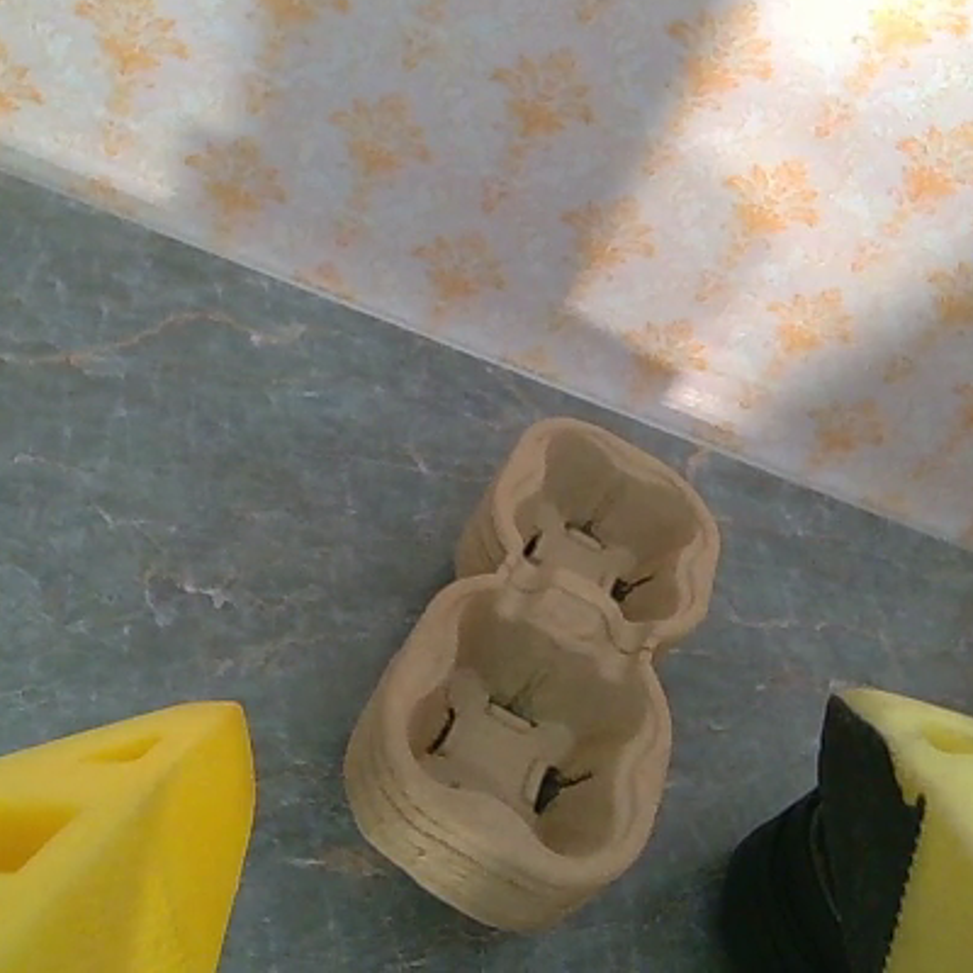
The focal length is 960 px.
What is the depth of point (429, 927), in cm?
36.5
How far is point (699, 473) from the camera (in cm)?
61.3
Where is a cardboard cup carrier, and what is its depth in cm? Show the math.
Position in the image: (533, 706)
Endpoints: (425, 609), (670, 748)
Apparent size = √((670 - 425)² + (748 - 609)²) = 282 px
Physical size ≈ 10.6 cm
Distance from the camera = focal length × physical size / apparent size = 960 × 10.6 / 282 = 36.1 cm
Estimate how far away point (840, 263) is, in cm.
57.0
